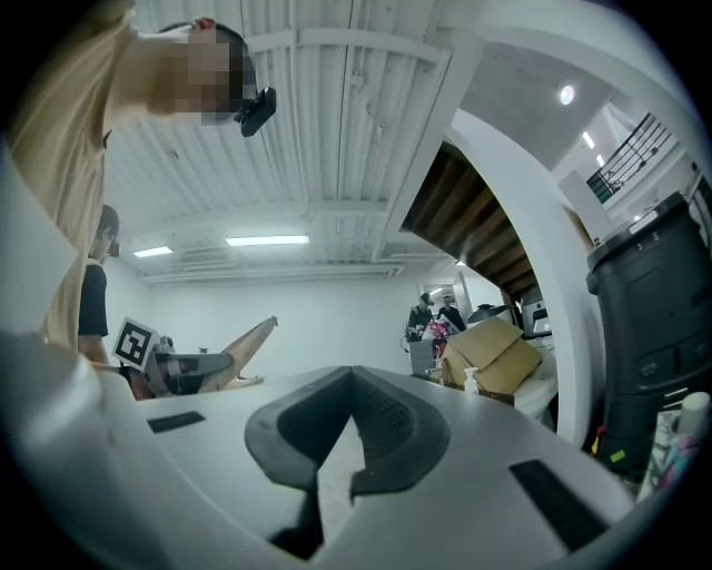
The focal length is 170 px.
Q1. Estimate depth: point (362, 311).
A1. 332 cm.

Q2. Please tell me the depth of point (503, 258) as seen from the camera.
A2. 195 cm.

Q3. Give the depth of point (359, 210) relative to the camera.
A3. 203 cm.

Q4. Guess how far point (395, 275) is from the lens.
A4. 358 cm.

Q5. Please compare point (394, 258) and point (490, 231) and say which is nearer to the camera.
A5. Point (490, 231).

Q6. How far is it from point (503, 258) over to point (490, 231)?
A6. 61 cm.

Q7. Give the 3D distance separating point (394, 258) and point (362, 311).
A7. 120 cm.

